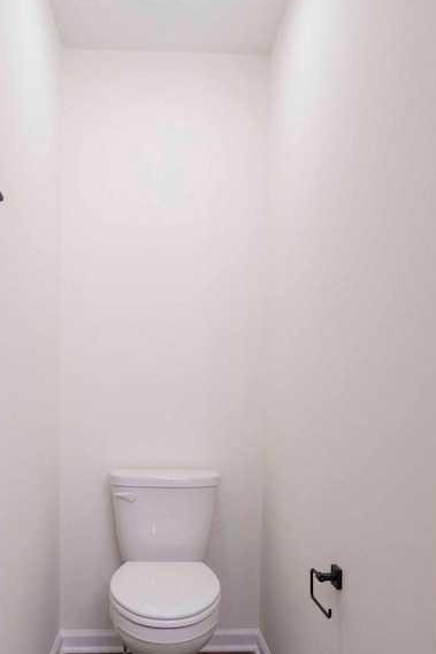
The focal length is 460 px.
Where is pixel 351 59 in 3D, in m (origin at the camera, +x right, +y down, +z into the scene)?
(0.31, -0.61, 1.26)

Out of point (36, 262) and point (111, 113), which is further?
point (111, 113)

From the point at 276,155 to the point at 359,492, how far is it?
1372 millimetres

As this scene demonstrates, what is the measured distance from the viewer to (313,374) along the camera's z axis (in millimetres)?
1387

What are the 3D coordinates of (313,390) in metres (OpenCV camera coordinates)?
(0.28, 0.20, 1.38)

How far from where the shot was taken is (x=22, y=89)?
1437mm

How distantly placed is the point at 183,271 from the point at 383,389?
1.18m

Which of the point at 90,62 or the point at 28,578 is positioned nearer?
the point at 28,578

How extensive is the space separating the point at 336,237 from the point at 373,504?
2.21ft

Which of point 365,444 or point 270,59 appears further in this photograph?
point 270,59

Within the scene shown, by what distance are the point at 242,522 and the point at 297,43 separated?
175 centimetres

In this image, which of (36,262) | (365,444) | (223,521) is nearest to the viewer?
(365,444)

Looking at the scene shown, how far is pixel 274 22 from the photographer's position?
1994 millimetres

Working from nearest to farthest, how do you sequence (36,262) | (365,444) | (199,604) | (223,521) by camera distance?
(365,444) < (199,604) < (36,262) < (223,521)

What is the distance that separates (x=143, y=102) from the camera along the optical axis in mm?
2051

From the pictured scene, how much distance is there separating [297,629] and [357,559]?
559 mm

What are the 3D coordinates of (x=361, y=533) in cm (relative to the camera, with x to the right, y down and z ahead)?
(32, 46, 99)

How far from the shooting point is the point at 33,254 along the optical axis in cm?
153

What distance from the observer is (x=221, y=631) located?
179 centimetres

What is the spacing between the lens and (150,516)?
5.44ft

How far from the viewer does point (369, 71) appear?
1.15 m

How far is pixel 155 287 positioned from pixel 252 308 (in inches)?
16.2

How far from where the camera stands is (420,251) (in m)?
0.87
